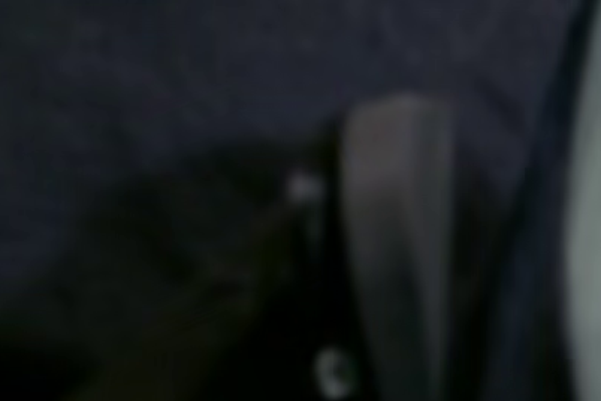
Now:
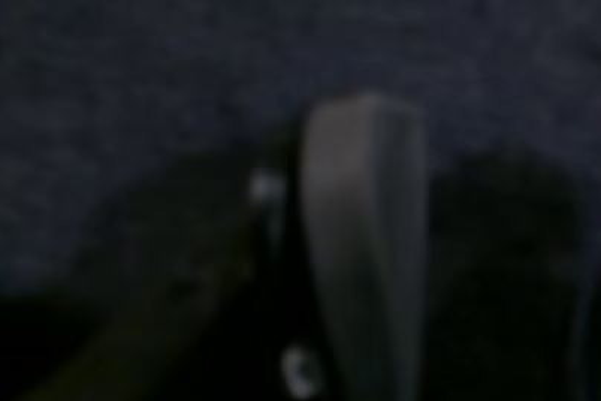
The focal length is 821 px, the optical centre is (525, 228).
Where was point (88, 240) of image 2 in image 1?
out of view
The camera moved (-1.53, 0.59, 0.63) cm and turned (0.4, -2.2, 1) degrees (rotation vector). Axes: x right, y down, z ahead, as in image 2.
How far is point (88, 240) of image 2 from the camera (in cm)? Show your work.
Same point in image 1: out of view, so can't triangulate
Depth by eye ≈ 12.1 cm
